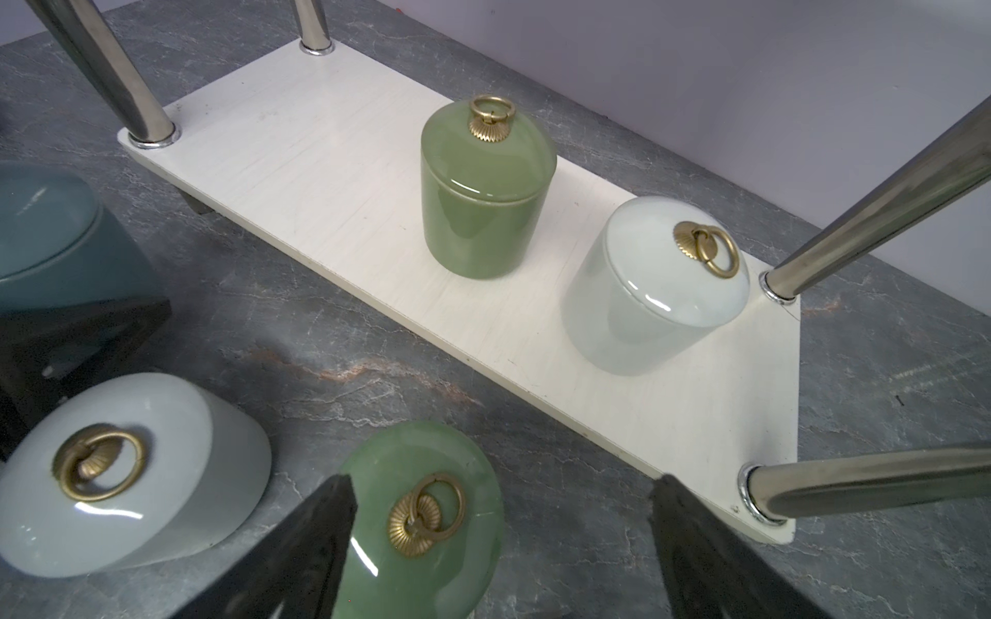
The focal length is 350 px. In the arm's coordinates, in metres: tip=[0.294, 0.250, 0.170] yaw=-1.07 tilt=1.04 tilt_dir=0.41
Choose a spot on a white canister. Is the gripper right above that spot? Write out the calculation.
White canister: pixel (134, 472)
Going straight down, the gripper lands at: (476, 513)
Gap right in the picture ≈ -0.138 m
Gap up in the picture ≈ 0.010 m
Picture right, in the arm's axes = (cos(yaw), sin(yaw)) = (cos(-1.07), sin(-1.07)) = (0.480, -0.877)
Picture up, in the arm's axes = (-sin(yaw), cos(yaw)) = (0.877, 0.480)
Move = gap right × picture right + gap up × picture up = -0.138 × (0.480, -0.877) + 0.010 × (0.877, 0.480) = (-0.057, 0.126) m
Target = tip + move = (0.294, 0.250) + (-0.057, 0.126) = (0.237, 0.376) m
Length of the move = √((-0.057)² + 0.126²) = 0.138 m
Lined up (within 0.02 m)? 0.138 ≥ 0.02, so no
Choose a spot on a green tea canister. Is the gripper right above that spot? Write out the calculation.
Green tea canister: pixel (483, 204)
Going straight down, the gripper lands at: (476, 513)
Gap right in the picture ≈ -0.007 m, ignoring height (the point only appears right of the landing spot because of the viewpoint)
Gap up in the picture ≈ 0.125 m
Picture right, in the arm's axes = (cos(yaw), sin(yaw)) = (cos(-1.07), sin(-1.07)) = (0.480, -0.877)
Picture up, in the arm's axes = (-sin(yaw), cos(yaw)) = (0.877, 0.480)
Move = gap right × picture right + gap up × picture up = -0.007 × (0.480, -0.877) + 0.125 × (0.877, 0.480) = (0.106, 0.066) m
Target = tip + move = (0.294, 0.250) + (0.106, 0.066) = (0.400, 0.316) m
Length of the move = √(0.106² + 0.066²) = 0.125 m
Lined up (within 0.02 m)? 0.125 ≥ 0.02, so no
